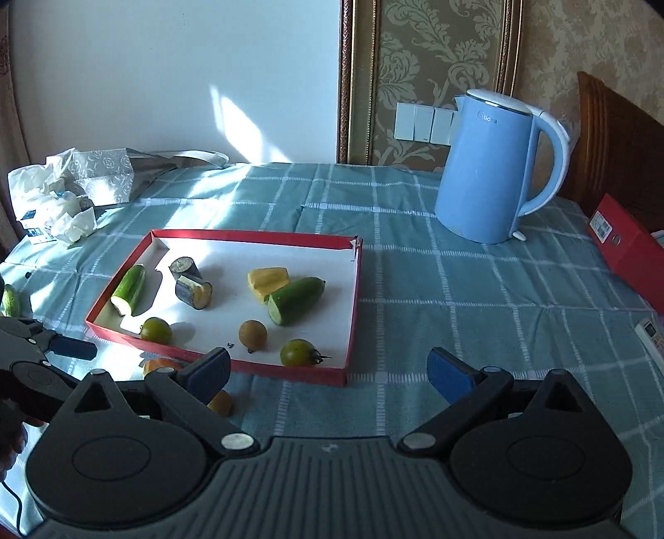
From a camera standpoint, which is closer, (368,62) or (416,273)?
(416,273)

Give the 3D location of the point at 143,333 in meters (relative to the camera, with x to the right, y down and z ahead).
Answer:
(-0.199, 0.061, 0.286)

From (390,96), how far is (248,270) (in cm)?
50.3

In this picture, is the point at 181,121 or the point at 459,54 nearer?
the point at 459,54

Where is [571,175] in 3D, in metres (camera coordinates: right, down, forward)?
(0.657, -0.275, 0.620)

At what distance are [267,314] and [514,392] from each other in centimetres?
29.6

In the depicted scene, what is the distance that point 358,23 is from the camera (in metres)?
0.482

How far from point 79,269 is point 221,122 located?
0.546m

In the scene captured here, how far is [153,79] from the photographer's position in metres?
0.633

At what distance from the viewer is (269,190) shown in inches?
22.33

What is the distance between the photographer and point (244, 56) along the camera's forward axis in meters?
0.605

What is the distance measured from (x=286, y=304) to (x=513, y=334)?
0.270 metres

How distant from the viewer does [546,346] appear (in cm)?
30.9

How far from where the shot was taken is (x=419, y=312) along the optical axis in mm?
353

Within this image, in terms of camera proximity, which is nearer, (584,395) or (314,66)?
(584,395)

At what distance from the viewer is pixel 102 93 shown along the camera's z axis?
63.5cm

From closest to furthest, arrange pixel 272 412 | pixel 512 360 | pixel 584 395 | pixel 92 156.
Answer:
pixel 584 395 < pixel 272 412 < pixel 512 360 < pixel 92 156

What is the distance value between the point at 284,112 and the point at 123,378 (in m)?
0.692

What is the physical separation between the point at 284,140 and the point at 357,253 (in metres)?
0.527

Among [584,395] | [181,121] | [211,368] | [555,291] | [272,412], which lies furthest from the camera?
[181,121]

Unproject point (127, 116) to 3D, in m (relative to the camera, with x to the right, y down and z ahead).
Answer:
(-0.611, -0.483, 0.699)

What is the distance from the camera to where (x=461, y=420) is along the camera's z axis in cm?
6.2

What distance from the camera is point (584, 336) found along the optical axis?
12.40 inches
